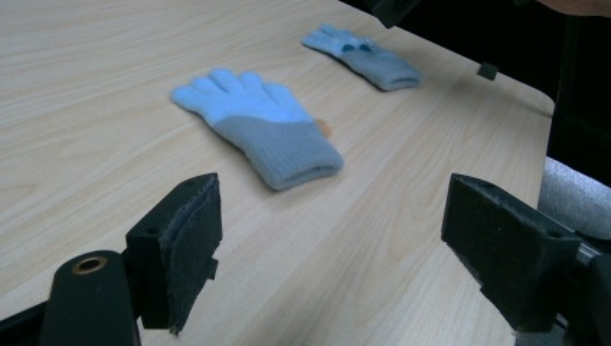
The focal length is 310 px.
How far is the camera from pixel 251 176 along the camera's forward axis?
19.4 centimetres

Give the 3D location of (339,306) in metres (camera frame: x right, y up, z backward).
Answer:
(0.016, -0.063, -0.148)

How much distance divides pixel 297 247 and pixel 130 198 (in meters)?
0.093

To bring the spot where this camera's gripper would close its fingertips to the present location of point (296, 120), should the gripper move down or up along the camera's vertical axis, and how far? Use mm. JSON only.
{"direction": "up", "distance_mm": 45}

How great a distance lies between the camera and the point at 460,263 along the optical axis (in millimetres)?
179

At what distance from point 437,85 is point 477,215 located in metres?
0.289

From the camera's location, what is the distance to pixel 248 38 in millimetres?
325

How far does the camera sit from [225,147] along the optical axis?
207 mm

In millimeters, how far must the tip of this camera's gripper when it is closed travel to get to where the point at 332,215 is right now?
74

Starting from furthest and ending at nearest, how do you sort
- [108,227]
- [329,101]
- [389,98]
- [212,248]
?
[389,98] → [329,101] → [108,227] → [212,248]

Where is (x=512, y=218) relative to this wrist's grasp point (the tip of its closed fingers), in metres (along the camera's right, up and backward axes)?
(0.039, -0.003, 0.041)

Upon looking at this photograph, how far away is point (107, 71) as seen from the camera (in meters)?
0.239

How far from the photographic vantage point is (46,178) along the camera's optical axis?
165 mm

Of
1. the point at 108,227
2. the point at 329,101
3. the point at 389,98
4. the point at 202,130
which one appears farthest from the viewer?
the point at 389,98

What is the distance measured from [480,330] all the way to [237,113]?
0.189 meters

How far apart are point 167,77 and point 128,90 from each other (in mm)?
33

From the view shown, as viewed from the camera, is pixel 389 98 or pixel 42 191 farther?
pixel 389 98

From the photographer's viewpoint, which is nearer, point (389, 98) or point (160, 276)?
point (160, 276)

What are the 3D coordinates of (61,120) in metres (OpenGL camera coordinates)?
(-0.154, 0.033, -0.195)

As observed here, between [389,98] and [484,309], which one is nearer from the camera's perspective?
[484,309]

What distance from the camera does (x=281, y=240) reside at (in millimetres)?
167

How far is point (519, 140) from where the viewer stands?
288 mm

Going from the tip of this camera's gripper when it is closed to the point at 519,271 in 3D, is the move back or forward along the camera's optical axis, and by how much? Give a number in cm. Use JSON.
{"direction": "back", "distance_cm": 4.3}

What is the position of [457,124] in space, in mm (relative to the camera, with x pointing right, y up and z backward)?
(139, 45, -286)

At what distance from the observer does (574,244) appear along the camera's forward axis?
0.208 ft

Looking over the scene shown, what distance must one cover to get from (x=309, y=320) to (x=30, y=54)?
0.914ft

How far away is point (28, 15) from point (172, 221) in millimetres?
331
